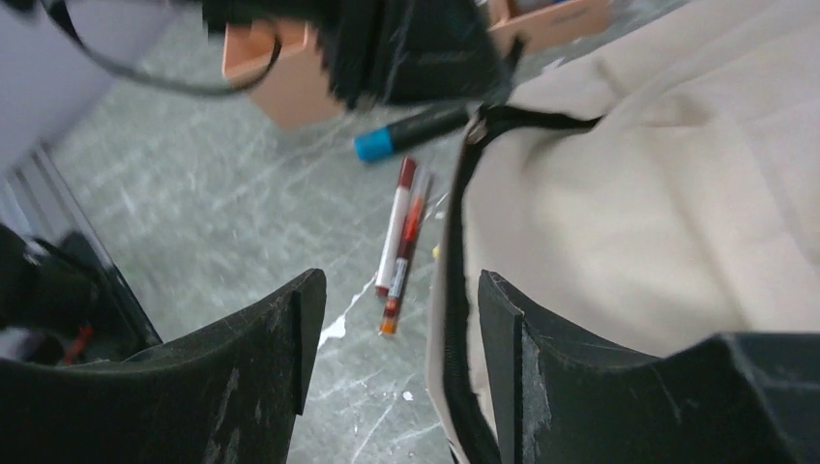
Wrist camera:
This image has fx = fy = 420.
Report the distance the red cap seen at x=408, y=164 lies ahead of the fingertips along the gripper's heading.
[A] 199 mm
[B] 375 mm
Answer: [A] 199 mm
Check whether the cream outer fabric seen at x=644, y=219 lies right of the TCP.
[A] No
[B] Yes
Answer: [B] Yes
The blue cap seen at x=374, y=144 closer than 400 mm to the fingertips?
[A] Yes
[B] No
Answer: [A] Yes
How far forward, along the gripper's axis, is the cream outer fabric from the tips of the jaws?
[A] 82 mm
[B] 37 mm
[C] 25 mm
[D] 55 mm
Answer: [A] 82 mm
